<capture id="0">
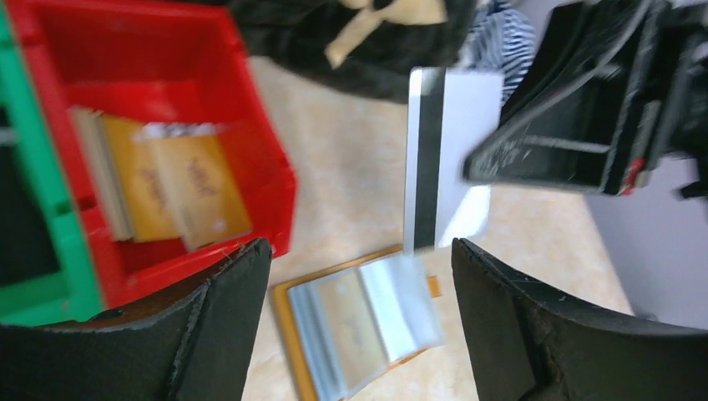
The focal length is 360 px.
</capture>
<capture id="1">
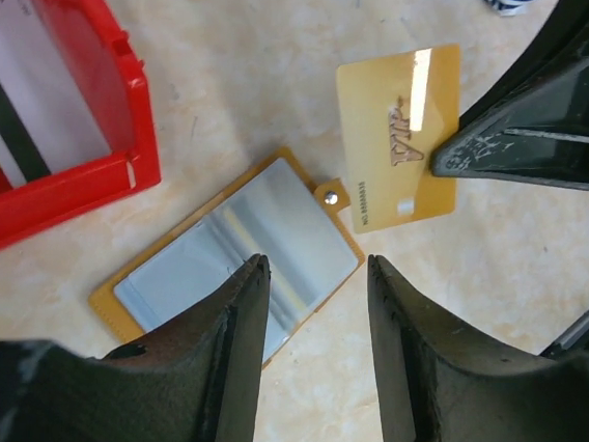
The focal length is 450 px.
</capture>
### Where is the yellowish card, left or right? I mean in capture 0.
left

